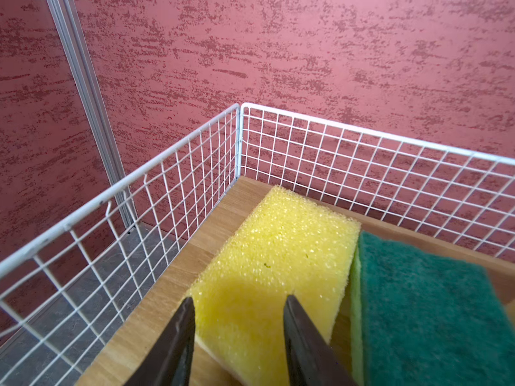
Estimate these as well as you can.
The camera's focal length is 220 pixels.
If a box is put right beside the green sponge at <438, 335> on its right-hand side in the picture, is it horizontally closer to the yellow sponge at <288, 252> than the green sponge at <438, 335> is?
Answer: no
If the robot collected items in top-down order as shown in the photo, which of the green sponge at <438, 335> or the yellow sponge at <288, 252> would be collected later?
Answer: the green sponge
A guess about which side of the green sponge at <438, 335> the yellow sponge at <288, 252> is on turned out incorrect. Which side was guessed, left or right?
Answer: right
